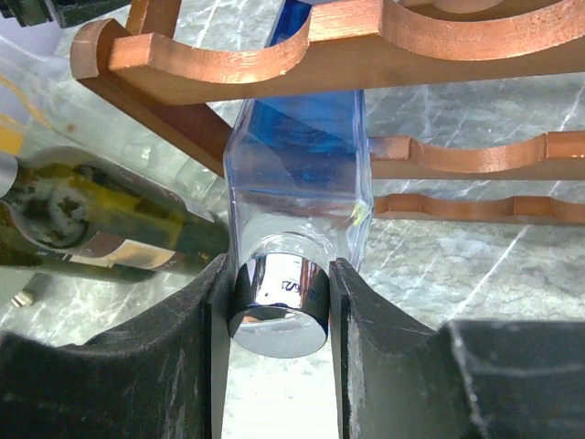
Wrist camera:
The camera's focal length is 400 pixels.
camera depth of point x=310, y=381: 366 millimetres
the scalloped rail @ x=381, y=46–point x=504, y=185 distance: 268 millimetres
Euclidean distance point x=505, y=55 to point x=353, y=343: 118 millimetres
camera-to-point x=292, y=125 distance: 178 millimetres
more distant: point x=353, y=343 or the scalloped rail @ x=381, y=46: the scalloped rail @ x=381, y=46
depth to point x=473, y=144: 365 millimetres
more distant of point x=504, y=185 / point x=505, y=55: point x=504, y=185
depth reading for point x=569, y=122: 341 millimetres
